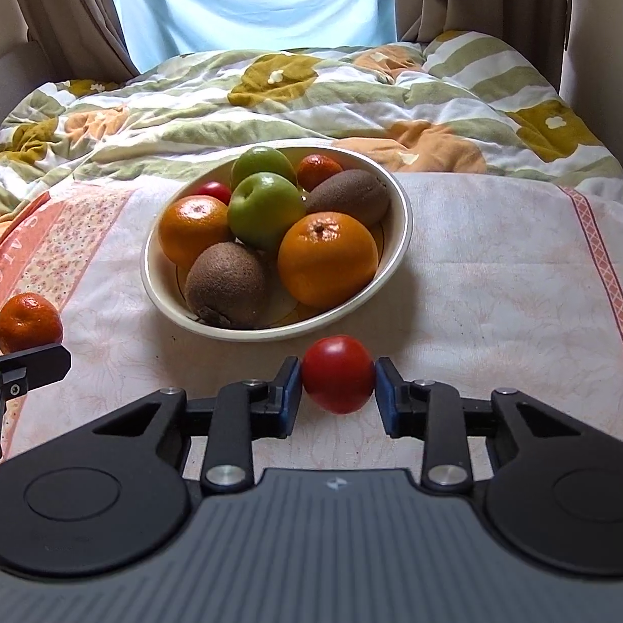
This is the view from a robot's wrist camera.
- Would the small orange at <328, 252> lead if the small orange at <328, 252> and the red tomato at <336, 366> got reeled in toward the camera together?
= no
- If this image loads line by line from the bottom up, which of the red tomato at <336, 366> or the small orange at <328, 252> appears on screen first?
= the red tomato
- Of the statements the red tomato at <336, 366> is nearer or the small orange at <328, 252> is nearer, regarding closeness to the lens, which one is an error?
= the small orange is nearer
